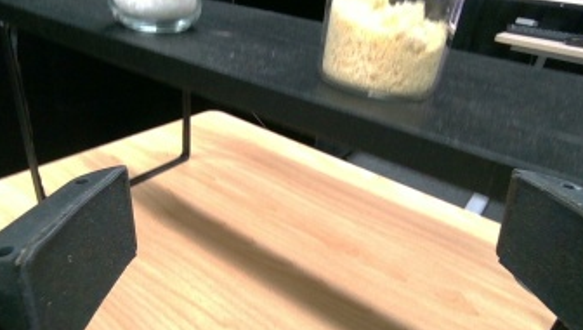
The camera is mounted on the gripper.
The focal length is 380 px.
Please verify whether the lens is less than 3 inches from the yellow grain jar seen at (386, 18). Answer yes or no.
Answer:
No
So how far away from us is the surface at (110, 73) in this picture? Give it in inches.
Answer:
46.9
Tell me if the surface at (193, 207) is farther away than the surface at (450, 136). Answer yes or no.
Answer:
Yes
